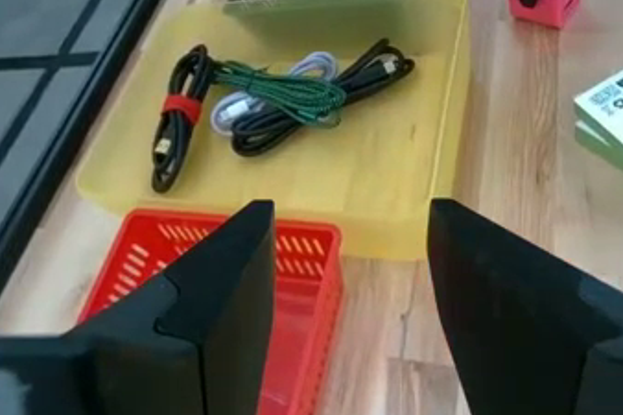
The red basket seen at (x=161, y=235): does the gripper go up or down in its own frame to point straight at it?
In the gripper's frame, the vertical direction toward the red basket seen at (x=161, y=235) is down.

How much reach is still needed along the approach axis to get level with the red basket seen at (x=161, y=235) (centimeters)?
Looks like 24.9cm.

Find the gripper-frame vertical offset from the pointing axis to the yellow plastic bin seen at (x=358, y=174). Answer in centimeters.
The up/down offset of the yellow plastic bin seen at (x=358, y=174) from the tool axis, in the gripper's own frame, is 11.9cm down.

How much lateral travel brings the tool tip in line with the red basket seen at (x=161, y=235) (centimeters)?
Close to 10.5cm to the left.

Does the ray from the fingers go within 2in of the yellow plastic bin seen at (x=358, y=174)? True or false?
false

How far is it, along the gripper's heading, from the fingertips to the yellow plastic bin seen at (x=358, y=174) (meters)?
The yellow plastic bin seen at (x=358, y=174) is 0.280m ahead.

